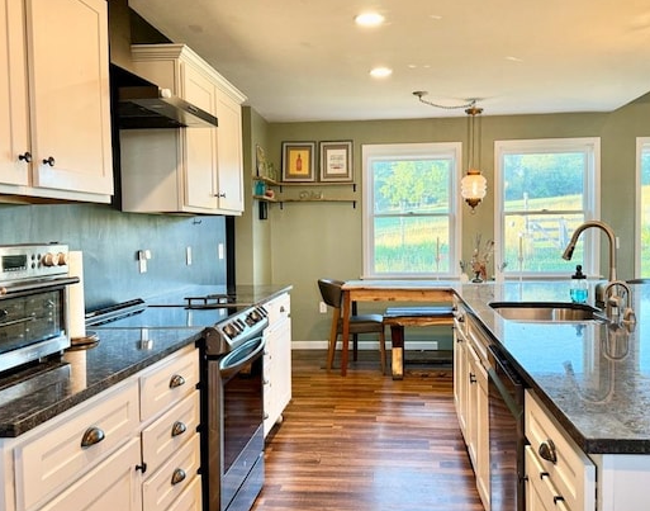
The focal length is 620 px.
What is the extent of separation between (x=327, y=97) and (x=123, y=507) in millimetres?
4327

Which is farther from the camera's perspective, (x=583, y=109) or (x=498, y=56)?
(x=583, y=109)

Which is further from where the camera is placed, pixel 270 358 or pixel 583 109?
pixel 583 109

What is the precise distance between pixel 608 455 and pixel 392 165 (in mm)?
5694

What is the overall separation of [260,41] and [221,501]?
2692mm

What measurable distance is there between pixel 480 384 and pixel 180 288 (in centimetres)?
204

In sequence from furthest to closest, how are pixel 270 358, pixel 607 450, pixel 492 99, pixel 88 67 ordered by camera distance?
pixel 492 99, pixel 270 358, pixel 88 67, pixel 607 450

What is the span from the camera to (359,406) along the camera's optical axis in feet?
14.6

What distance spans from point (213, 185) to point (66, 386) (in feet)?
7.32

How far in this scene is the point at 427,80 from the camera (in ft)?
16.0

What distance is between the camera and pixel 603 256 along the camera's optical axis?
253 inches

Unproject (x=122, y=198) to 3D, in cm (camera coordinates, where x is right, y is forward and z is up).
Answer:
(-101, 309, 28)

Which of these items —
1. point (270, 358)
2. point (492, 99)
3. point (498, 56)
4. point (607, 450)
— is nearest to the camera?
point (607, 450)

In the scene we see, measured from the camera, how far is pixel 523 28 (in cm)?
367

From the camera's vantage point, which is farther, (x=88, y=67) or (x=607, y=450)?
(x=88, y=67)

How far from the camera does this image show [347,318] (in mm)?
5403

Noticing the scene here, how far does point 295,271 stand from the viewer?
6711 millimetres

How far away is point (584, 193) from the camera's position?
21.1 feet

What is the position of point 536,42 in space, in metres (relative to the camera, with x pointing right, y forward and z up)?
(1.32, 3.96, 1.33)

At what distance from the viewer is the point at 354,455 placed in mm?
3444

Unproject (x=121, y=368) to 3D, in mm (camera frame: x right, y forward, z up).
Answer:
(-542, 1639, -300)

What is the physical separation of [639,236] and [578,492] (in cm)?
586

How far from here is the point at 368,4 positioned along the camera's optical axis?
10.6 ft
